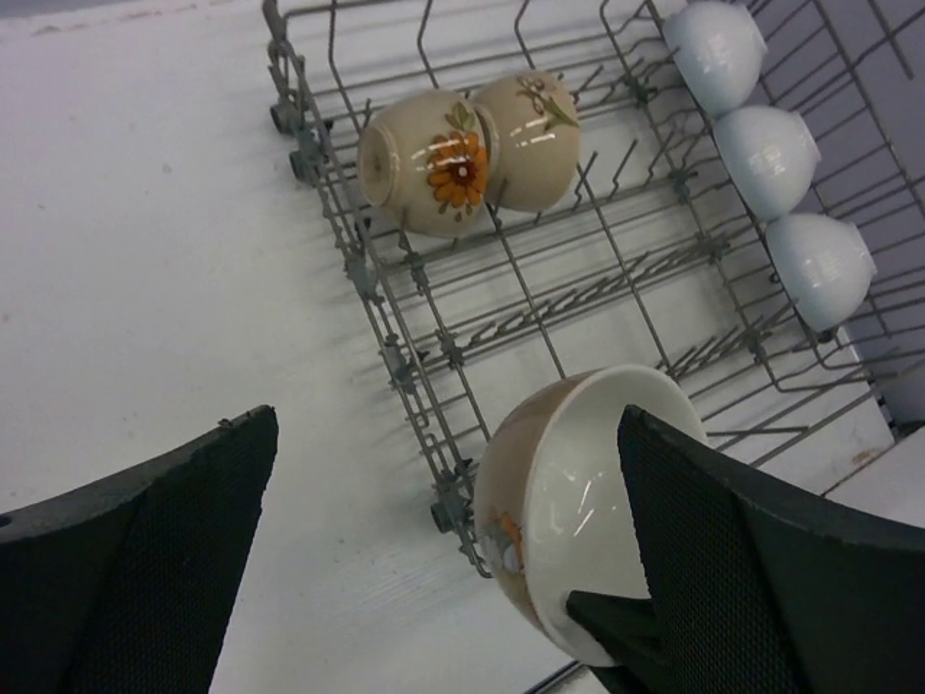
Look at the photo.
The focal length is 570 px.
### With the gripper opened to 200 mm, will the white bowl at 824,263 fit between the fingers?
yes

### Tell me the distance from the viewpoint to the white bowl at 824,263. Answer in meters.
0.512

